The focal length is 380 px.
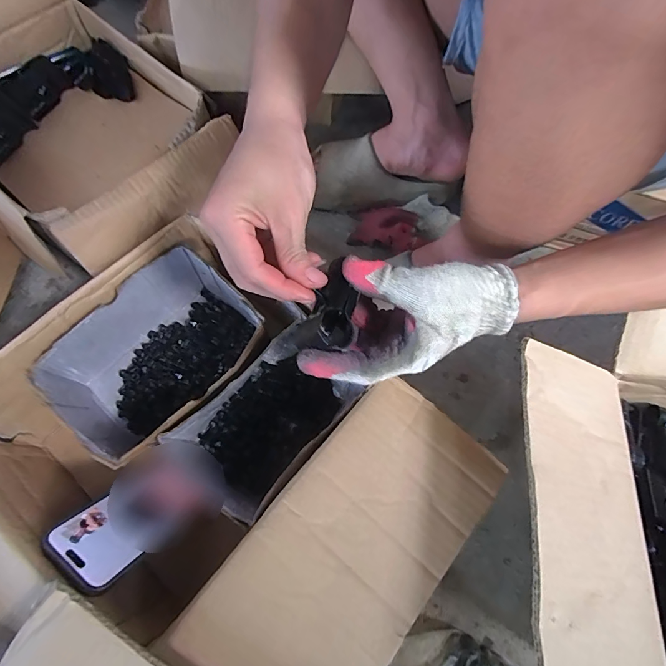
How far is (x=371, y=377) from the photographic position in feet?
0.888

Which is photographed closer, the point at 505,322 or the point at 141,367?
the point at 505,322

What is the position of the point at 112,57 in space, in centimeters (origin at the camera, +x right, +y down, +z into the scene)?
(-34.2, -42.8, 58.8)

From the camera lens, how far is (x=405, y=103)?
1.603 ft

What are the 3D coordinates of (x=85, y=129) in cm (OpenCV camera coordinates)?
(-37.7, -31.0, 57.8)

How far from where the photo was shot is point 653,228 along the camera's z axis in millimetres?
284

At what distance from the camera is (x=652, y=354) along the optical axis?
35.1cm

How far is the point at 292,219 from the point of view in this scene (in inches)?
10.19

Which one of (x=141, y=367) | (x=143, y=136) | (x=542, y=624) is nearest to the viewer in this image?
(x=542, y=624)

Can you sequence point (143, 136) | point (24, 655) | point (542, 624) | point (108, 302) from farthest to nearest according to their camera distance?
point (143, 136), point (108, 302), point (24, 655), point (542, 624)

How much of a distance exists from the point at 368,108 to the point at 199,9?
13.80 inches

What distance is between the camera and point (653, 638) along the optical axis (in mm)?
270

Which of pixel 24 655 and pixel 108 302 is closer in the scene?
pixel 24 655

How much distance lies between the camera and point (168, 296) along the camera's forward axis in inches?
18.95

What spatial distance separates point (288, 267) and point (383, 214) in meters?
0.324

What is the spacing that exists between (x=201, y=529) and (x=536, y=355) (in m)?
0.379

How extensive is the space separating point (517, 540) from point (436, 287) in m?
0.321

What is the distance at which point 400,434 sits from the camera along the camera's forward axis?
332 millimetres

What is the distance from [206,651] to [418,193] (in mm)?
567

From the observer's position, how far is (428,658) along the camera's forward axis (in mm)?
362

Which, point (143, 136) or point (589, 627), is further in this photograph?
point (143, 136)

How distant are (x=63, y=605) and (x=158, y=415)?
7.83 inches

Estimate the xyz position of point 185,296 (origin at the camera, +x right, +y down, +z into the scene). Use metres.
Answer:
(-0.195, -0.048, 0.503)
